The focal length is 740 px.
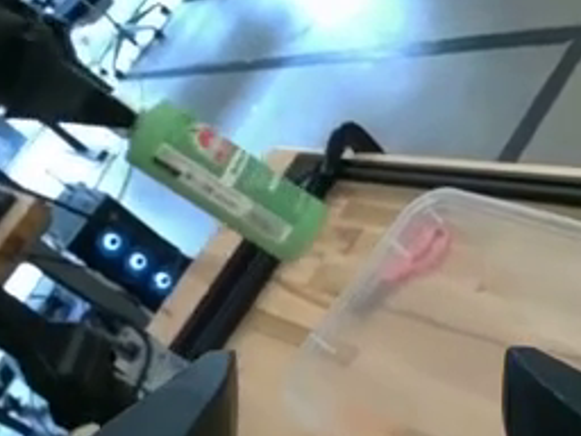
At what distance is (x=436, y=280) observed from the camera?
2.261ft

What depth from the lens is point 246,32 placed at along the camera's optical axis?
4.205 m

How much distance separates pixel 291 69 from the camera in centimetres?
349.3

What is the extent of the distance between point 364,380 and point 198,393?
0.602 meters

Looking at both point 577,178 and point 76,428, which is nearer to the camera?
point 577,178

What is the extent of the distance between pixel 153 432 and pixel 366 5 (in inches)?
136.00

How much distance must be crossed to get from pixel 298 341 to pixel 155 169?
0.332 metres

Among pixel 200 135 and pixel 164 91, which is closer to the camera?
pixel 200 135

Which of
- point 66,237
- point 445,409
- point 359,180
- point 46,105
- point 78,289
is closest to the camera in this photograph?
point 46,105

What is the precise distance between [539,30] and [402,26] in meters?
0.748

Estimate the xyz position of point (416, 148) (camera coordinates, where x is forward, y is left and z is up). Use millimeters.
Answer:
(2399, -408, 221)

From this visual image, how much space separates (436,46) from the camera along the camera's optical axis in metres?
2.734

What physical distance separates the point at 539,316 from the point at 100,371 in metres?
0.439

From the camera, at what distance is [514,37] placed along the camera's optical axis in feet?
7.993

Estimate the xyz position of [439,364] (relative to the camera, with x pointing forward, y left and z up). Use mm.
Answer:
(622, -127, -125)

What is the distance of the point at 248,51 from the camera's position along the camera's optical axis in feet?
13.150

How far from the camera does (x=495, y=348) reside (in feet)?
1.945

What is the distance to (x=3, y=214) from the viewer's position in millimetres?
1829

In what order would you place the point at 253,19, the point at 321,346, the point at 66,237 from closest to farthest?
1. the point at 321,346
2. the point at 66,237
3. the point at 253,19

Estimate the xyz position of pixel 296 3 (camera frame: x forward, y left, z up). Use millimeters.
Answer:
(3950, -34, 1118)

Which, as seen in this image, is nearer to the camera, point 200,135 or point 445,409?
point 200,135

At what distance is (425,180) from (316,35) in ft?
9.462

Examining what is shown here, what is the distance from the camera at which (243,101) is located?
3.647m
